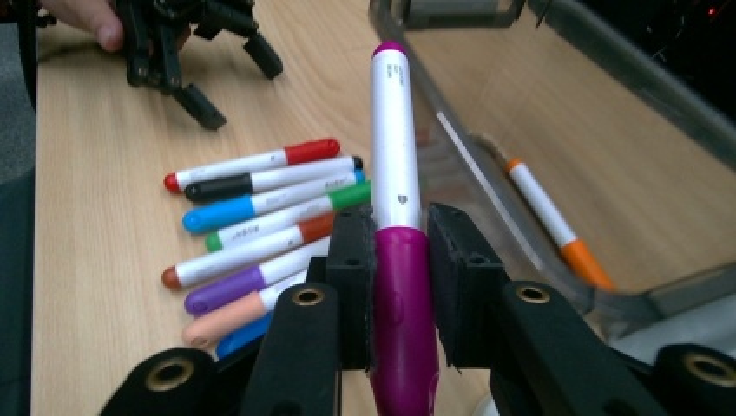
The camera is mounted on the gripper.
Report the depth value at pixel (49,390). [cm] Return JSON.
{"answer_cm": 19.7}
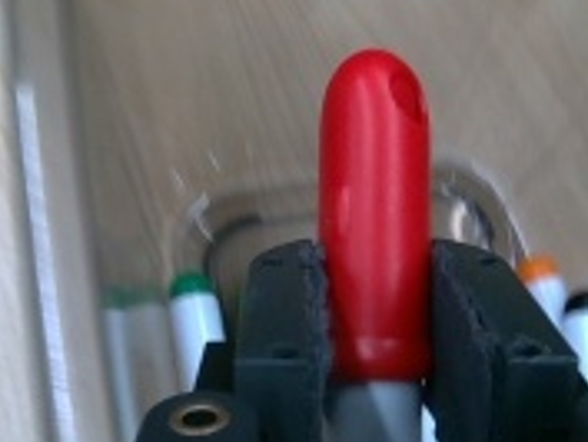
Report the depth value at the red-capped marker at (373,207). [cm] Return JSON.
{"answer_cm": 11.3}
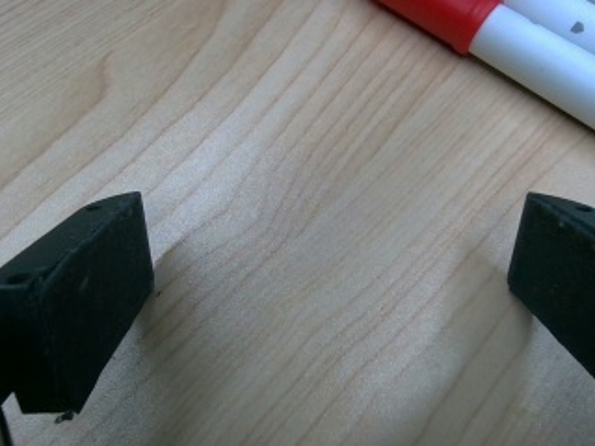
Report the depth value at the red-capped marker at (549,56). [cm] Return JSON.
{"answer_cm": 10.7}
